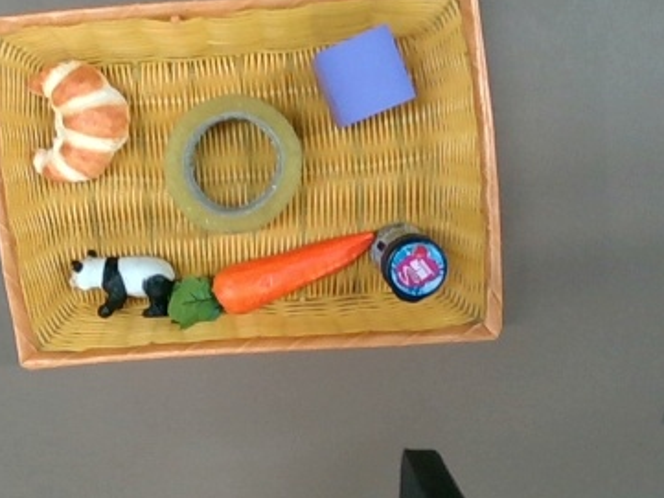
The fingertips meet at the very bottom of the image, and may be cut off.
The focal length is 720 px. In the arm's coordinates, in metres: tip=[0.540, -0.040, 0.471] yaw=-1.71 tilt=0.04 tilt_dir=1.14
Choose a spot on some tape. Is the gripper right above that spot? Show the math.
Tape: at (212, 215)
Going straight down, the gripper lands at: (246, 252)
Offset right in the image ≈ -0.026 m
Offset up in the image ≈ 0.036 m
Image right, in the arm's axes = (cos(yaw), sin(yaw)) = (cos(-1.71), sin(-1.71)) = (-0.139, -0.990)
Image up, in the arm's axes = (-sin(yaw), cos(yaw)) = (0.990, -0.139)
Move = offset right × image right + offset up × image up = -0.026 × (-0.139, -0.990) + 0.036 × (0.990, -0.139) = (0.039, 0.021) m
Target = tip + move = (0.540, -0.040) + (0.039, 0.021) = (0.579, -0.019) m
Distance to move = √(0.039² + 0.021²) = 0.044 m
Lined up (within 0.02 m)? 0.044 ≥ 0.02, so no
